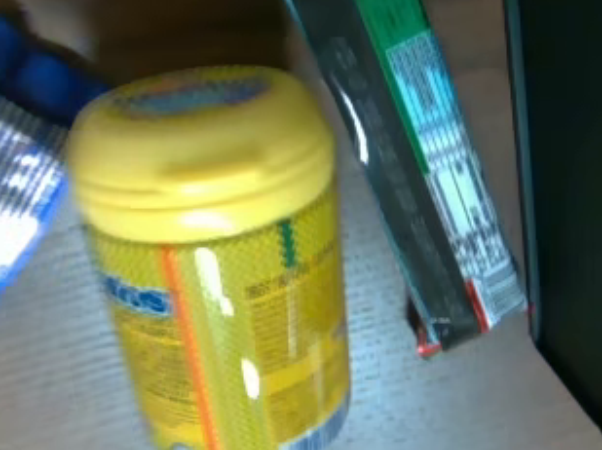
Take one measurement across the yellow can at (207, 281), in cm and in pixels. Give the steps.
Actual span ≈ 5.1 cm
Edge pixels: (112, 311), (339, 241)
Span in pixels = √((339 − 112)² + (311 − 241)²) = 238 px
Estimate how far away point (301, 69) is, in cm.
16.1
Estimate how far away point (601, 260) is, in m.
0.157
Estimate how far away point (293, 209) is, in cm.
12.3
